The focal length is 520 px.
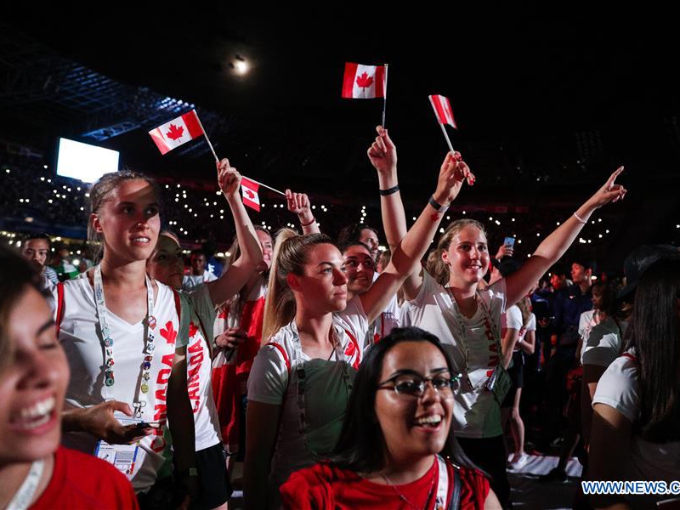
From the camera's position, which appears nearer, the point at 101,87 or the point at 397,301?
the point at 397,301

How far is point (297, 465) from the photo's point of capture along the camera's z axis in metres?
2.31

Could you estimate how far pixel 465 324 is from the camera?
3353 mm

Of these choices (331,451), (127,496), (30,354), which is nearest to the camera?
(30,354)

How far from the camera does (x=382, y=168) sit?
318 centimetres

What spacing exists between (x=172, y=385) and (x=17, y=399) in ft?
4.57

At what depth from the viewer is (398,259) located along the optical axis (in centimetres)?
303

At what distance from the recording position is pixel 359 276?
3649mm

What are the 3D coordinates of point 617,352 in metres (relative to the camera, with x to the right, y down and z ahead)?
(1.63, 0.57, 3.06)

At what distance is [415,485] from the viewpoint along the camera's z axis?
178cm

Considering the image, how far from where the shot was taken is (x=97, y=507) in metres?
1.23

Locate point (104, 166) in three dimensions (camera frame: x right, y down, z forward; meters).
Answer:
(-7.15, -2.70, 15.60)

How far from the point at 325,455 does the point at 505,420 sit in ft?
12.8

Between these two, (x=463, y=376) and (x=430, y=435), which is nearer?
(x=430, y=435)

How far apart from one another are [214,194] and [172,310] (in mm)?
32355

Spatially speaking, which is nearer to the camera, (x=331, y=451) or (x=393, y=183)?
(x=331, y=451)

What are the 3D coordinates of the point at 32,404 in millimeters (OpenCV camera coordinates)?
(-608, 295, 1013)

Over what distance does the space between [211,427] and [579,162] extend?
33.2 meters

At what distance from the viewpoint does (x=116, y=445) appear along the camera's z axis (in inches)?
79.4

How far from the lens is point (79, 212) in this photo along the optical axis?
28157 mm

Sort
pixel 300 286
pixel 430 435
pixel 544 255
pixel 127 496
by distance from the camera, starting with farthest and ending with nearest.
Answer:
1. pixel 544 255
2. pixel 300 286
3. pixel 430 435
4. pixel 127 496

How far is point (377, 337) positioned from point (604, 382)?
5.52 ft

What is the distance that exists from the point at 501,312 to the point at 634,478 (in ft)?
4.62
